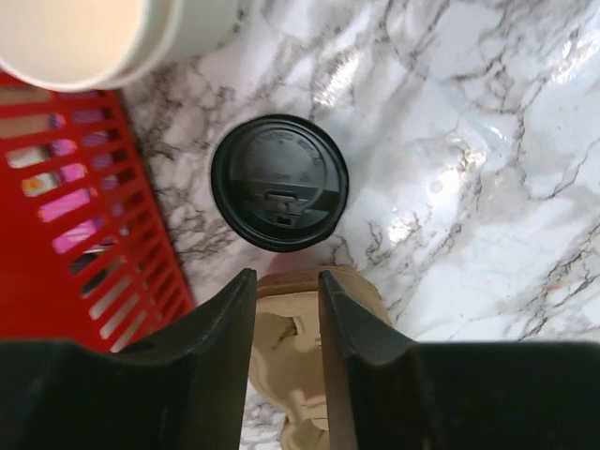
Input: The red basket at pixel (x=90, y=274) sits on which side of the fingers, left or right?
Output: I'm going with left.
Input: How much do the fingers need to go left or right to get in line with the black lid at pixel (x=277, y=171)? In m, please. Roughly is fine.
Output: Something like 0.01 m to the left.
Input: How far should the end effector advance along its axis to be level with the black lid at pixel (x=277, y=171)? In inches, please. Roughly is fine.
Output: Something like 4 in.
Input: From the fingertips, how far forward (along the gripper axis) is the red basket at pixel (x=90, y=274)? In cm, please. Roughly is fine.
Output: Looks like 4 cm.
